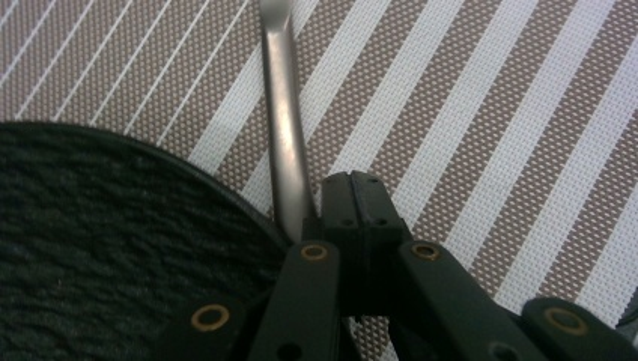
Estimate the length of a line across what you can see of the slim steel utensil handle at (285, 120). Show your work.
True span: about 1.1 cm
Endpoints: (268, 122), (299, 119)
Span in pixels = sqrt((299 - 268)^2 + (122 - 119)^2) = 31 px
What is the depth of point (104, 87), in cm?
11.8
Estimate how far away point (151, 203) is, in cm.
9.4
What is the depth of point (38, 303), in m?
0.10
